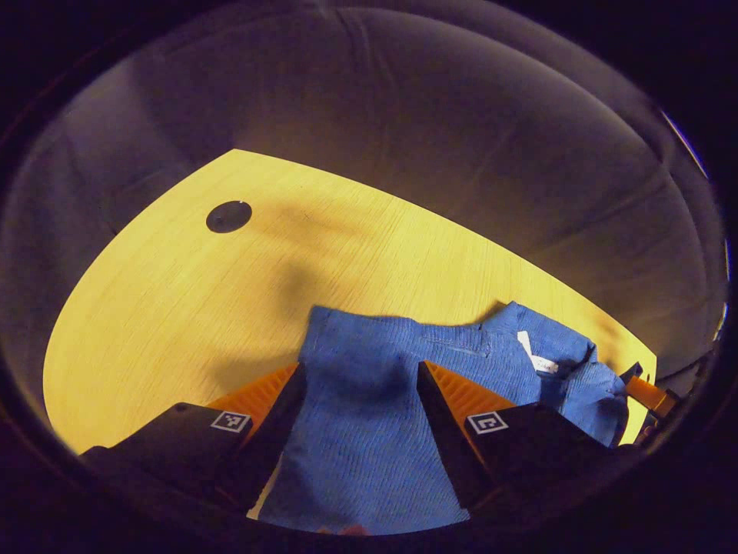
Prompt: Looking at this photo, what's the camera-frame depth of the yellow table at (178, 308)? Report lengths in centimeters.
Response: 20.5 centimeters

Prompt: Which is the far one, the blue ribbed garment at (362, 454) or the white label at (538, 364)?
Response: the white label

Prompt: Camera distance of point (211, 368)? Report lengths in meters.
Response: 0.183 meters

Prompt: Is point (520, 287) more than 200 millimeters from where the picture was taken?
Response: yes

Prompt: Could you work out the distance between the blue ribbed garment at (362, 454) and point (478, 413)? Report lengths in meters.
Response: 0.122 meters

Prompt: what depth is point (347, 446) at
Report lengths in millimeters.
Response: 148 millimeters

